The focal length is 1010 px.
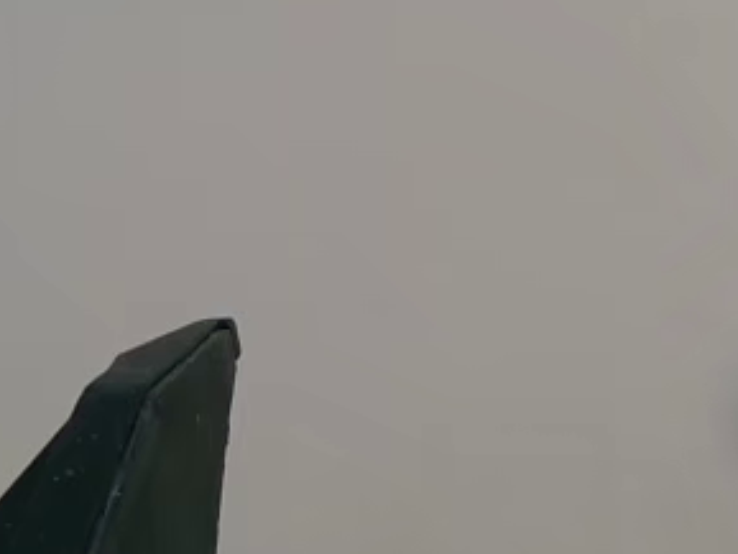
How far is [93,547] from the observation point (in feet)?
0.266

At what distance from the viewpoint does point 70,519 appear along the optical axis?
0.084 meters

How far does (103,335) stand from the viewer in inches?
9.37

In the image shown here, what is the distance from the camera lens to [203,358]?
0.113 meters

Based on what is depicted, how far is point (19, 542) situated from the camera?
0.082 meters
